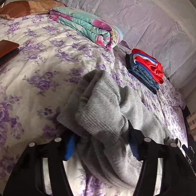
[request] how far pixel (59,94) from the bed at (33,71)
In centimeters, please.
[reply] Approx. 6.4 centimeters
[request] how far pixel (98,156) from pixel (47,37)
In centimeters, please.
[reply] Approx. 29.7 centimeters
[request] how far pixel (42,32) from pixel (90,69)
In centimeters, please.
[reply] Approx. 20.9 centimeters
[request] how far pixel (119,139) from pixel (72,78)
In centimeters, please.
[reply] Approx. 11.9 centimeters
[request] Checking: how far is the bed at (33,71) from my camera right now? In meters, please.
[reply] Approx. 0.117 meters
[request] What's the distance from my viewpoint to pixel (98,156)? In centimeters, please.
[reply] Approx. 8.0 centimeters
